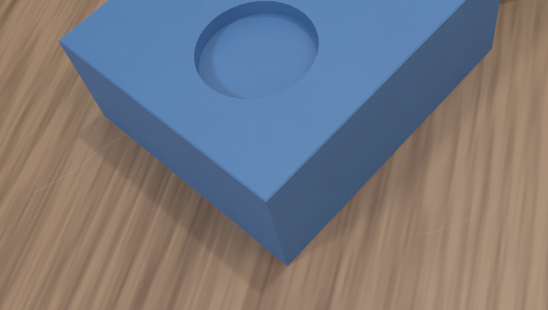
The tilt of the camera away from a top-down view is 33°.
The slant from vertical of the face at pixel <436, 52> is 0°.
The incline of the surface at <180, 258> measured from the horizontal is 0°.
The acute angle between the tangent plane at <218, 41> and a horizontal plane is 0°.
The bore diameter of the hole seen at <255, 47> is 4 cm.
